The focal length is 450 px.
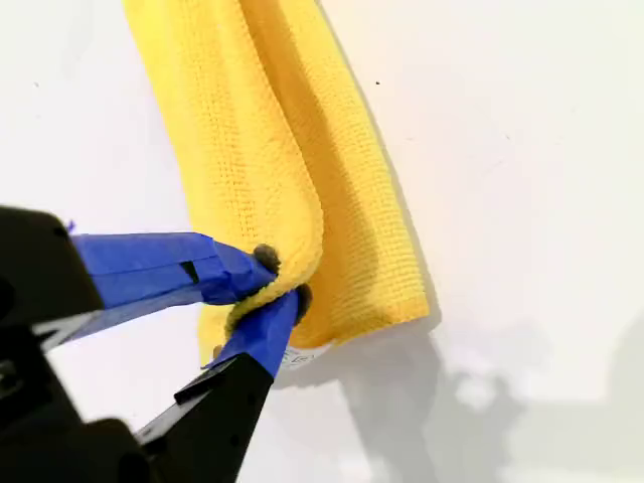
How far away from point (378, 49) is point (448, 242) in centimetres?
7.2

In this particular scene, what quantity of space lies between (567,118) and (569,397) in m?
0.08

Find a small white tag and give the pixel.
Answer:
(303, 354)

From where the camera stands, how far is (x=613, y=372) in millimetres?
130

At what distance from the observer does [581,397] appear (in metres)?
0.14

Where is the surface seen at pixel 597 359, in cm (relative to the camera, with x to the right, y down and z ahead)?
(7.9, 3.4, 13.2)

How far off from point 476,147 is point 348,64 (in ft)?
0.18

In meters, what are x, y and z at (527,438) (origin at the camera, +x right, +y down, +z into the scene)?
(0.063, 0.061, 0.142)

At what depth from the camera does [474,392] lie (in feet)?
0.49

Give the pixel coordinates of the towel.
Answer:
[273,132]

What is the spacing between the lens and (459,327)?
0.15m

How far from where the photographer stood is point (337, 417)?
6.89 inches

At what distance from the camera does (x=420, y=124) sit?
15.3 cm

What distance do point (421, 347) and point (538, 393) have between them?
3.8 cm

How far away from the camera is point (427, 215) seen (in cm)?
15.1

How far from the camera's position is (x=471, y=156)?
0.473 feet
